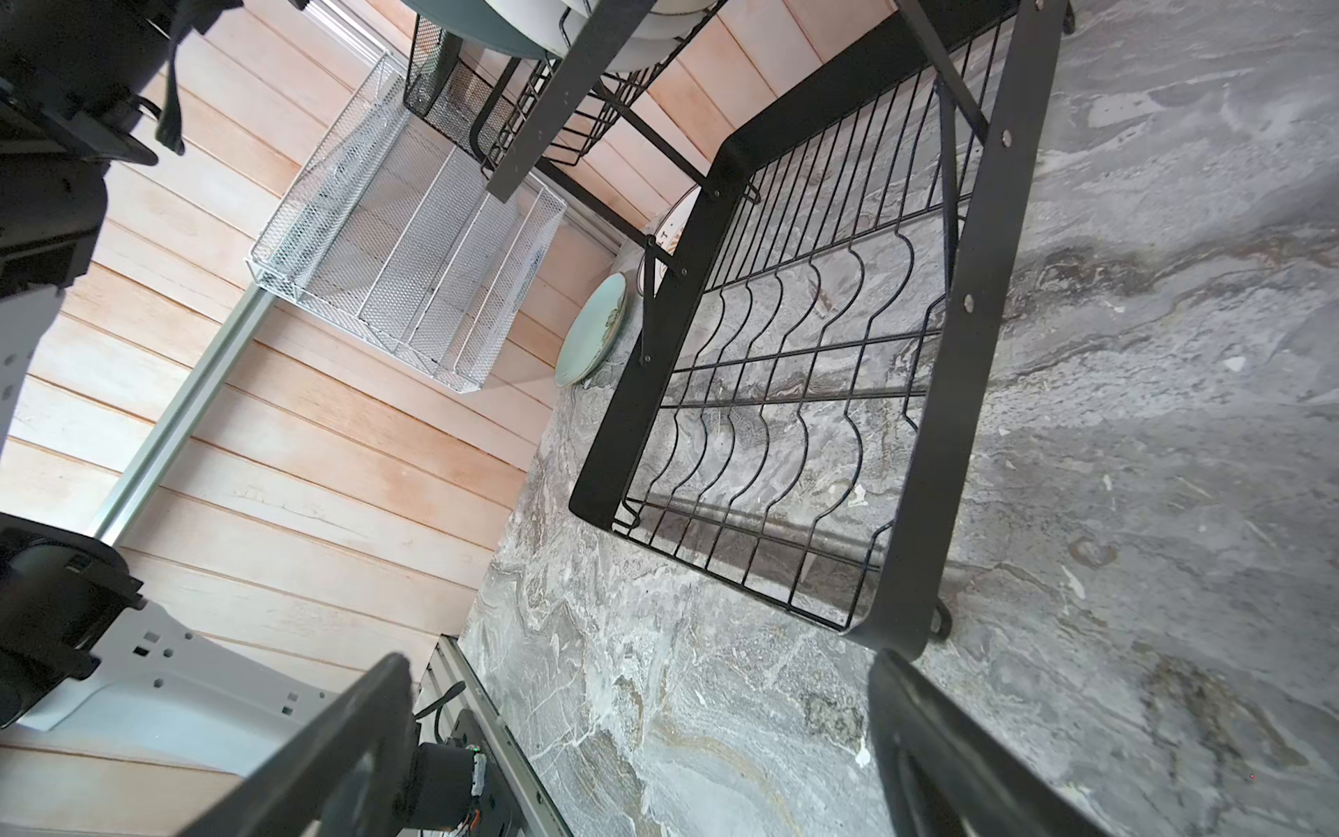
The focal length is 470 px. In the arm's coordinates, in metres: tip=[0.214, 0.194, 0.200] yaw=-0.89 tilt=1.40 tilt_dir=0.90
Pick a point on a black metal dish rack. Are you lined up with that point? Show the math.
Black metal dish rack: at (783, 446)
Going straight down, the gripper lands at: (1018, 799)
Gap right in the image ≈ -0.046 m
Gap up in the image ≈ 0.201 m
Image right, in the arm's axes = (cos(yaw), sin(yaw)) = (cos(-0.89), sin(-0.89)) = (0.629, -0.777)
Image up, in the arm's axes = (-sin(yaw), cos(yaw)) = (0.777, 0.629)
Move = gap right × image right + gap up × image up = -0.046 × (0.629, -0.777) + 0.201 × (0.777, 0.629) = (0.127, 0.162) m
New position = tip + move = (0.214, 0.194) + (0.127, 0.162) = (0.341, 0.356) m
Distance to move = √(0.127² + 0.162²) = 0.206 m
Lined up (within 0.02 m)? 0.206 ≥ 0.02, so no
